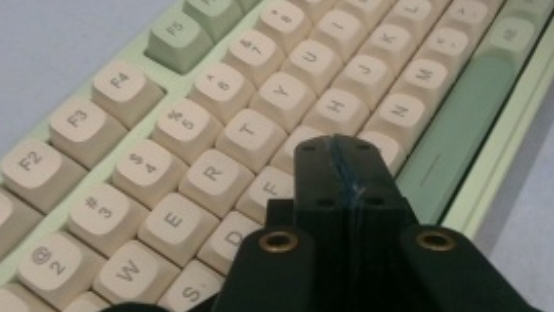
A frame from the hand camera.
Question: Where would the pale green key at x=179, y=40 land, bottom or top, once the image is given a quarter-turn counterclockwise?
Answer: bottom

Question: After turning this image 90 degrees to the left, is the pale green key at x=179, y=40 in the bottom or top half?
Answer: bottom

